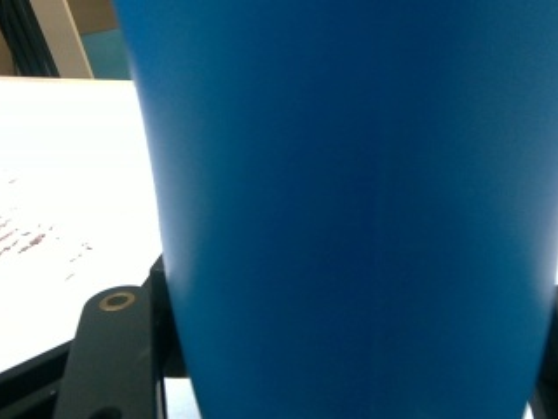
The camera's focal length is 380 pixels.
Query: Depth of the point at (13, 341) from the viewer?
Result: around 6.0 inches
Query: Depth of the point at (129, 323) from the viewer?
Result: around 2.9 inches
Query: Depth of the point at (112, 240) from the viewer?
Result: around 8.0 inches
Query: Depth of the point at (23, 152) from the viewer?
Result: around 12.5 inches
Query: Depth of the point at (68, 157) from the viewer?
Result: around 11.8 inches
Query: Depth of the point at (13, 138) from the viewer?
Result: around 13.8 inches
